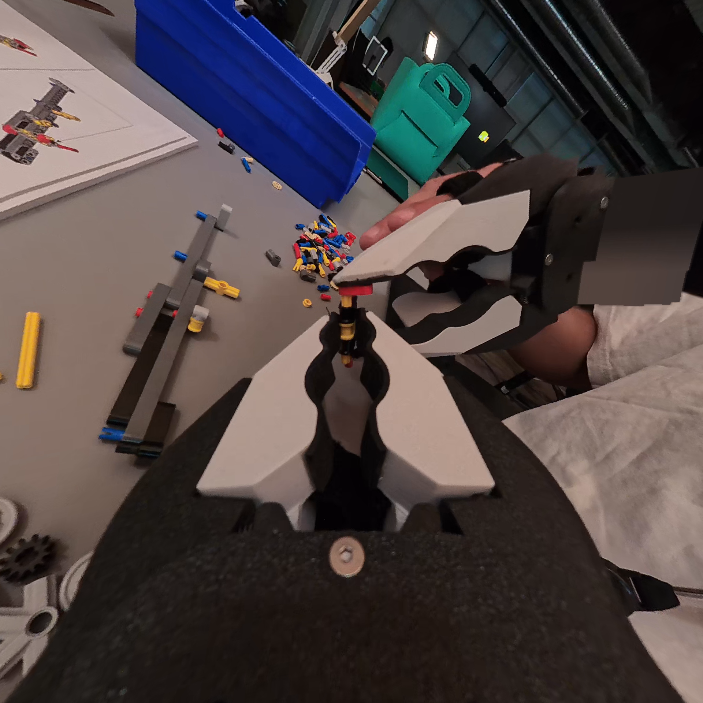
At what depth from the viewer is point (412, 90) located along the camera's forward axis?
40.41 inches

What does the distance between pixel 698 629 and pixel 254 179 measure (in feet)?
1.673

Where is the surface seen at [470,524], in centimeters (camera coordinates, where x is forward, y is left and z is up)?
(5.8, -2.3, -3.4)

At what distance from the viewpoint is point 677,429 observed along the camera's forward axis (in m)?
0.222

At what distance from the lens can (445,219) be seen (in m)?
0.128

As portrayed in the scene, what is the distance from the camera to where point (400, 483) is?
69 mm

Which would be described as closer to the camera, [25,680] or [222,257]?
[25,680]

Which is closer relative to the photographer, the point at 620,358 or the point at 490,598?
the point at 490,598

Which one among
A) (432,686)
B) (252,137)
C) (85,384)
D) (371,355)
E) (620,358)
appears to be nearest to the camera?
(432,686)

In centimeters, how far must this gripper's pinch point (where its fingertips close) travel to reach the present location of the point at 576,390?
39.1

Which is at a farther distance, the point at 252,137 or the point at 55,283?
the point at 252,137

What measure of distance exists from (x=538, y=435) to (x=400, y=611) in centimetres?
31.3

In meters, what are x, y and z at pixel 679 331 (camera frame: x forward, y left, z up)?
(0.281, -0.312, 0.019)

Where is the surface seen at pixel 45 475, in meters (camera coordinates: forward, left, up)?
(0.113, 0.117, -0.047)

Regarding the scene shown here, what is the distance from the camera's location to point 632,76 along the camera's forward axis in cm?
389.7

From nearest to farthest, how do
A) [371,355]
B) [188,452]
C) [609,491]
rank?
[188,452], [371,355], [609,491]

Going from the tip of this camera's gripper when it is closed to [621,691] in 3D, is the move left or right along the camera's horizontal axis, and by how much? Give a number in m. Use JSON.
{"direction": "right", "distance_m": 0.034}

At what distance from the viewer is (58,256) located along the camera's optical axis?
16.4 cm

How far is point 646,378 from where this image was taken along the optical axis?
26.9 cm

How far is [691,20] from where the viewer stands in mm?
3109

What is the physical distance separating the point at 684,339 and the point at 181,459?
0.411m

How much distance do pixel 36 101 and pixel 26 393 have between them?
9.52 inches

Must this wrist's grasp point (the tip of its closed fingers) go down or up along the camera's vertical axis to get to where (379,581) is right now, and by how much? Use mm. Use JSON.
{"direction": "down", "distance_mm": 51}

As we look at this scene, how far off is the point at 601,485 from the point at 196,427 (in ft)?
0.977

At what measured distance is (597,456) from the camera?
0.252 m

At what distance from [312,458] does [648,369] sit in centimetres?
35.6

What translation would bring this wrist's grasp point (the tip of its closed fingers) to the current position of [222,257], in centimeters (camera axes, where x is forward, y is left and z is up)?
(9.2, 10.7, 6.3)
